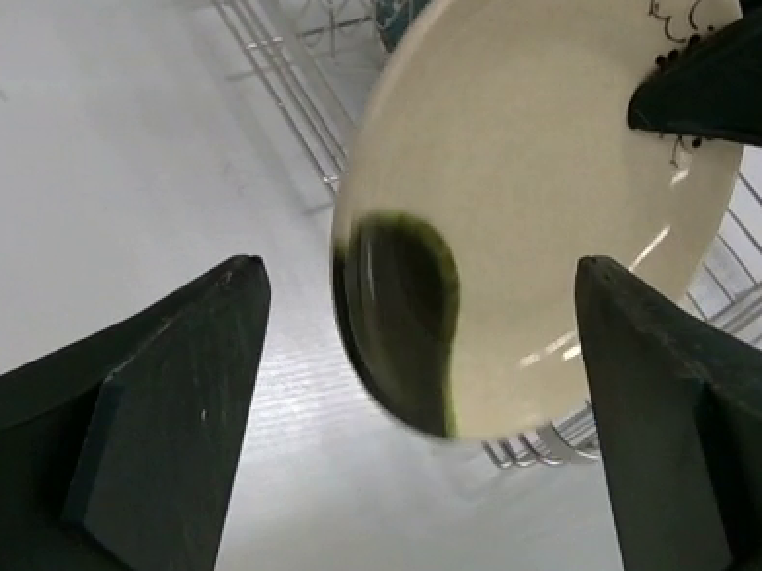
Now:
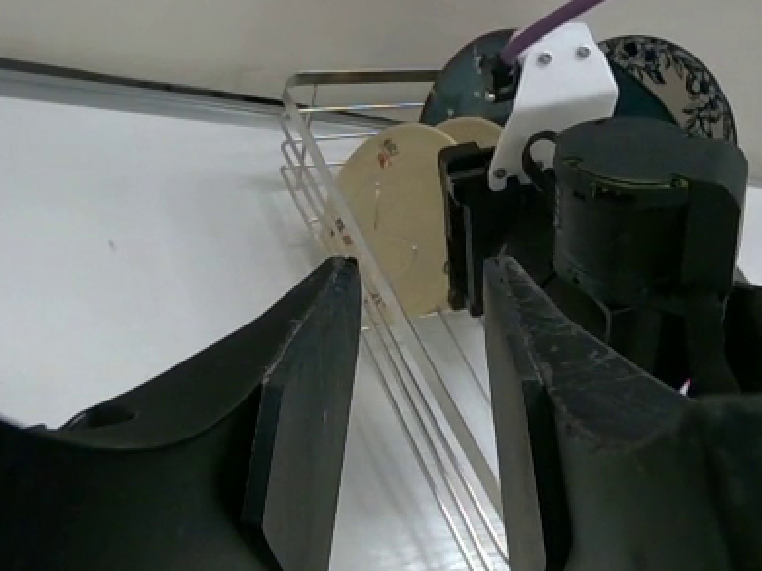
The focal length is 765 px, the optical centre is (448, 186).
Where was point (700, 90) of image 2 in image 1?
out of view
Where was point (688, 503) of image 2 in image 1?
on the gripper
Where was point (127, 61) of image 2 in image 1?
out of view
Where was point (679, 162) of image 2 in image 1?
moved
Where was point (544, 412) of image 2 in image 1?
on the gripper
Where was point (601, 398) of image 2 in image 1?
on the gripper
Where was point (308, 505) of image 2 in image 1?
on the gripper
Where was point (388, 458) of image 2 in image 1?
hidden
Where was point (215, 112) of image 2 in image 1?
out of view
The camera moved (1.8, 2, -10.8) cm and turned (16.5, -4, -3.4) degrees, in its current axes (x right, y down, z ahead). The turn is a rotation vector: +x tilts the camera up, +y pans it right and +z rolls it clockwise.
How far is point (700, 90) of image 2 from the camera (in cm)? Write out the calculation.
Match in image 1: out of view, so can't triangulate
Depth ≈ 61.1 cm
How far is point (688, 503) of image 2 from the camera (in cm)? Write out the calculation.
Match in image 1: it moves with the camera, so can't triangulate
Depth ≈ 3.9 cm
